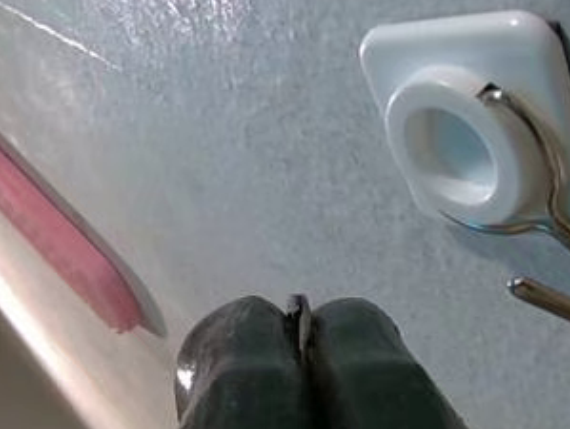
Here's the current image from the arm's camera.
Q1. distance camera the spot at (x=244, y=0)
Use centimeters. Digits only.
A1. 16.9

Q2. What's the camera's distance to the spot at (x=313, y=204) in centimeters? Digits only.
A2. 20.2

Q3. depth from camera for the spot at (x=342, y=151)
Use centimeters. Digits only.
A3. 17.5

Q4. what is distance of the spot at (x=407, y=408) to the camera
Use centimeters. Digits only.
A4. 6.8

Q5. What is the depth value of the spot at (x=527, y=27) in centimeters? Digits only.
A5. 11.1

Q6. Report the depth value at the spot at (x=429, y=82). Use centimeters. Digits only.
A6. 12.6

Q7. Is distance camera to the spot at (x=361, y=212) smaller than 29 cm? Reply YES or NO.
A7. YES

